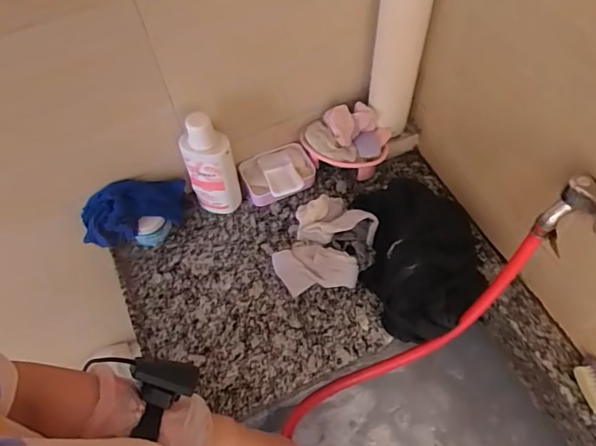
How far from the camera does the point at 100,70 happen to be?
1.990ft

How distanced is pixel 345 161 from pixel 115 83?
1.275 feet

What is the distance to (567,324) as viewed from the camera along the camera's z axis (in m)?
0.717

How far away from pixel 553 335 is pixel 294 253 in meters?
0.423

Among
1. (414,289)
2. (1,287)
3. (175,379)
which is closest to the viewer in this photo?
(175,379)

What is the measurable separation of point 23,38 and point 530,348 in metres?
0.811

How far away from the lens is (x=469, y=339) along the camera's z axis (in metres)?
0.871

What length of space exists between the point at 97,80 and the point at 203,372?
0.441 m

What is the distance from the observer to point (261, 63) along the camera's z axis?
2.381 ft

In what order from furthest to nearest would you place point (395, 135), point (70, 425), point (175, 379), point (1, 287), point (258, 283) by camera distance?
point (1, 287) → point (395, 135) → point (258, 283) → point (175, 379) → point (70, 425)

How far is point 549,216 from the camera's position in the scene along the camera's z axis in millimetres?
571

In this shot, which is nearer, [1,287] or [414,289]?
[414,289]

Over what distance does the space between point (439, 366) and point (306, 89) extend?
543 millimetres

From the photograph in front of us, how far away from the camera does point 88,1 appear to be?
53.8cm

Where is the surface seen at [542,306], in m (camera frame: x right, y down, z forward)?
(0.389, 0.133, 0.754)

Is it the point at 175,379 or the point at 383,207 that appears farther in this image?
the point at 383,207

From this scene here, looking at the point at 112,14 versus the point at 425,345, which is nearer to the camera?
the point at 112,14

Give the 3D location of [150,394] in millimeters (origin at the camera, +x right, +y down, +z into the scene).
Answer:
(-156, 182, 500)

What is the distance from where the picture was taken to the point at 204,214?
0.862m

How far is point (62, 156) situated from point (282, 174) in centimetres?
35.8

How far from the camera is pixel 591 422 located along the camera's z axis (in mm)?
664

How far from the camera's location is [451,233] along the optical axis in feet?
2.464

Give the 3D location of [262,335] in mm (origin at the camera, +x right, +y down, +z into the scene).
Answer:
(-56, 177, 742)
